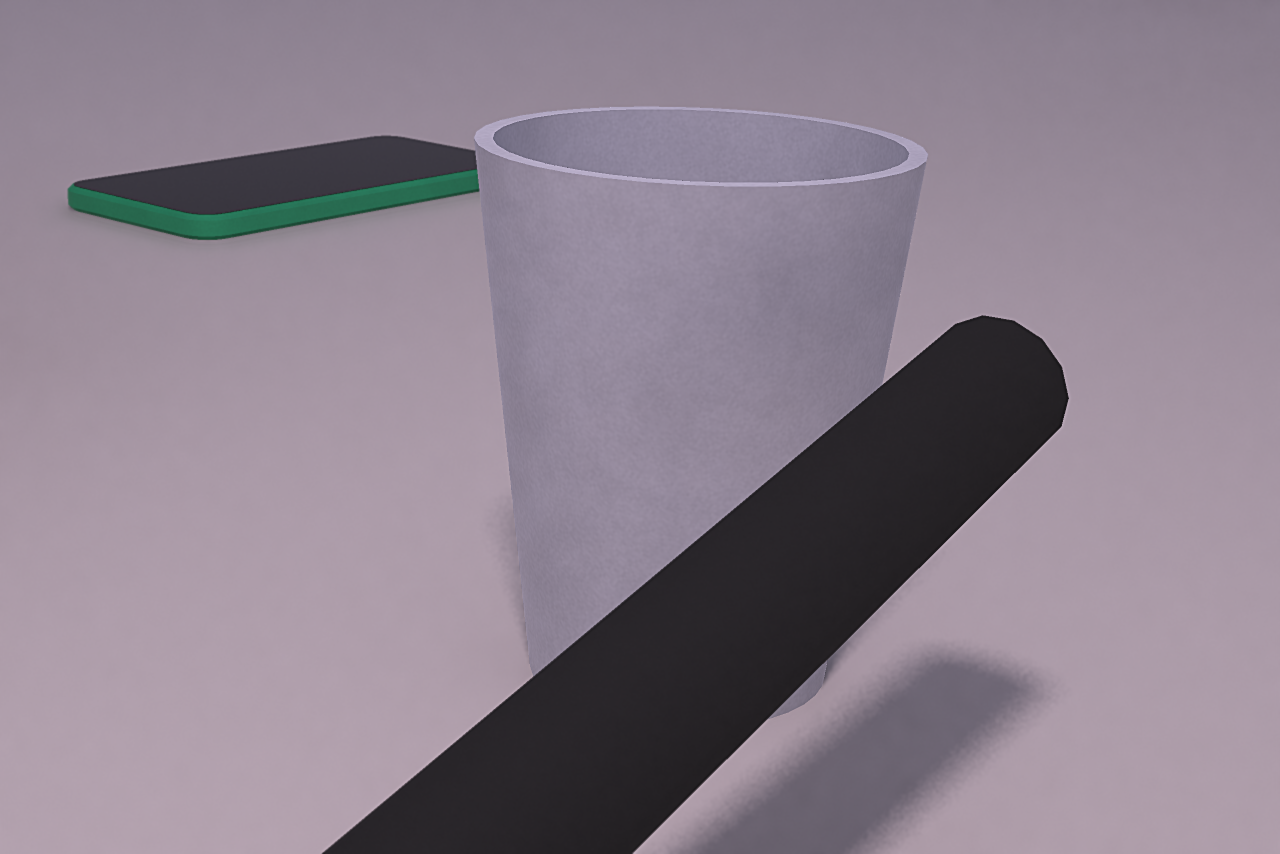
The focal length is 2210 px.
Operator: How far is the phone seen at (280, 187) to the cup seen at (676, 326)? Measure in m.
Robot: around 0.426 metres
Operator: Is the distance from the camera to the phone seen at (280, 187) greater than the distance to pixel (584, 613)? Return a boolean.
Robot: true
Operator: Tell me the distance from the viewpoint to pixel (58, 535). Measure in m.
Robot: around 0.434 metres
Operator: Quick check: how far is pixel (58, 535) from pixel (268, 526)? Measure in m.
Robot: around 0.041 metres
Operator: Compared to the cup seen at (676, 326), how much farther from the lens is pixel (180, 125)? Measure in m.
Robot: around 0.557 metres
